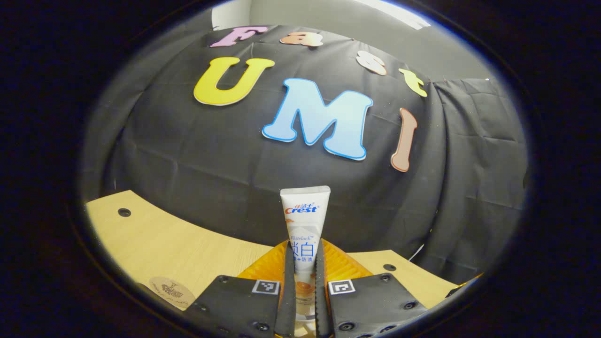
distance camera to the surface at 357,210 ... 599 millimeters
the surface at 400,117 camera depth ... 633 millimeters
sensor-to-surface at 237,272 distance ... 278 millimeters
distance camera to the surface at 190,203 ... 480 millimeters
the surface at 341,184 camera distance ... 587 millimeters
